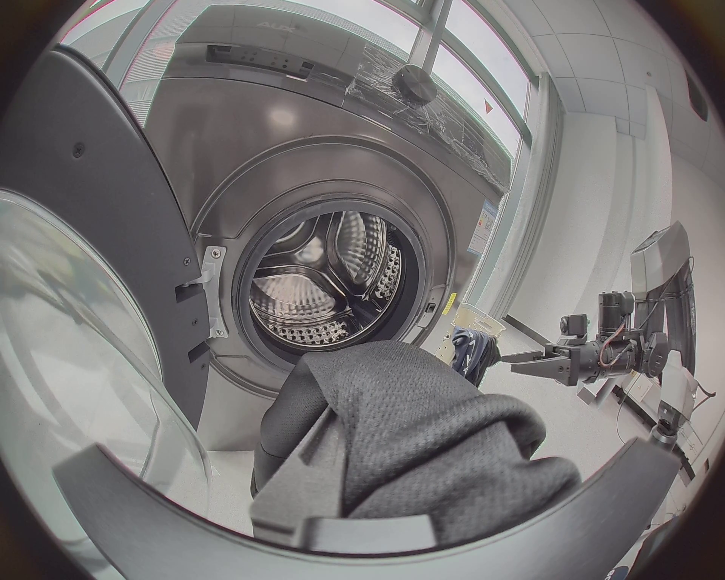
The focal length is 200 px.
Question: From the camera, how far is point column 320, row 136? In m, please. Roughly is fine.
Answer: about 0.18 meters

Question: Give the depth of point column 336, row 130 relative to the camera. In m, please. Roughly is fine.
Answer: about 0.18 meters

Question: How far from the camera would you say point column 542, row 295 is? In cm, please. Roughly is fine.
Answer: about 172 centimeters

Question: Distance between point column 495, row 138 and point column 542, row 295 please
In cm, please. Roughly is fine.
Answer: about 230 centimeters

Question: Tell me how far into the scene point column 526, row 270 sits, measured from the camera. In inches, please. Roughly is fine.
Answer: about 72 inches

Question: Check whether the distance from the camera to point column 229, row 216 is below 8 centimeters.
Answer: nope

